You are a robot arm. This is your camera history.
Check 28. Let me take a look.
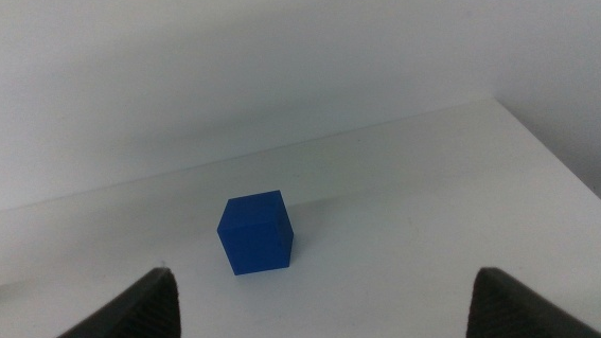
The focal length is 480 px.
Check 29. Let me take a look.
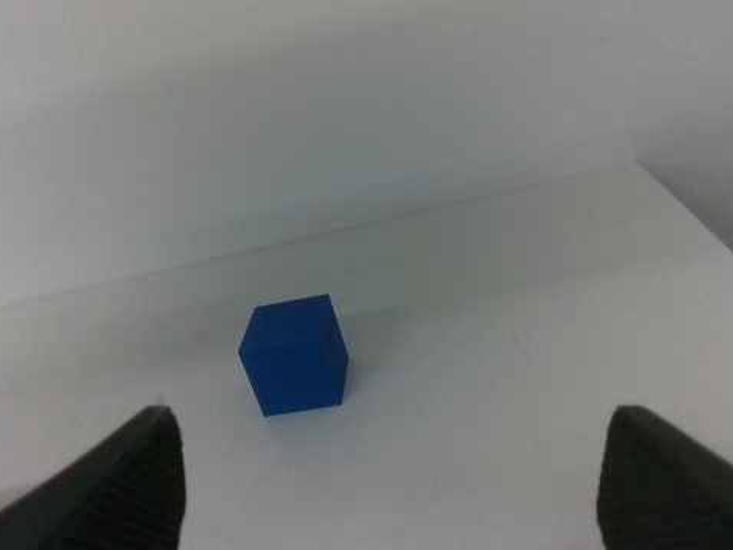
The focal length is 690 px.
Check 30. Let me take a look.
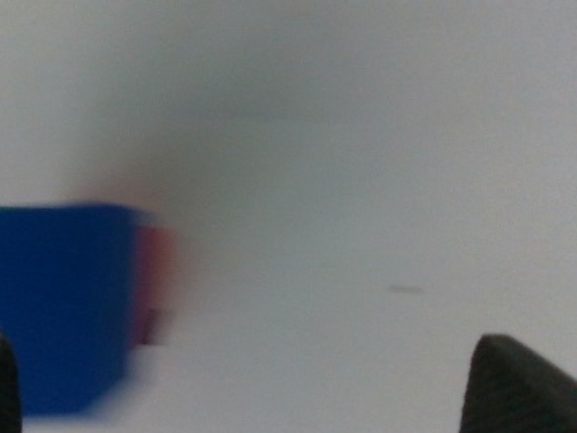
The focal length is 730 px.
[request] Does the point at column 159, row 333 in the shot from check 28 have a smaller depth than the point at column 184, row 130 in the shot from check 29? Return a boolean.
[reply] True
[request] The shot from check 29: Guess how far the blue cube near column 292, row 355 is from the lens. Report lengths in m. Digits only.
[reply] 0.399
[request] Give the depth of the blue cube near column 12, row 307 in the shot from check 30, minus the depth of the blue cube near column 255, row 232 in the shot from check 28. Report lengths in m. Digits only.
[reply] -0.224
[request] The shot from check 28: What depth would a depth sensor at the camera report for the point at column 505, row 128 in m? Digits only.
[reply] 0.554
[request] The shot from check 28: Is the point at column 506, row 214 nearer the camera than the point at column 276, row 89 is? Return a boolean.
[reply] True
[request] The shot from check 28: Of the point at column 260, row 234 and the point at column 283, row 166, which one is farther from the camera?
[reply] point at column 283, row 166
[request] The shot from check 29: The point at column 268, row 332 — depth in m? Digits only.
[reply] 0.412
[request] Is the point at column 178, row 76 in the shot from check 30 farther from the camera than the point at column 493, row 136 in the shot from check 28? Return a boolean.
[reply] False
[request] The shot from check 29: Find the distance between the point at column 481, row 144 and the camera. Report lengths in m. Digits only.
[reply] 0.619
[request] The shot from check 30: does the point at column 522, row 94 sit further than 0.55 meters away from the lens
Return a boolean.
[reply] False
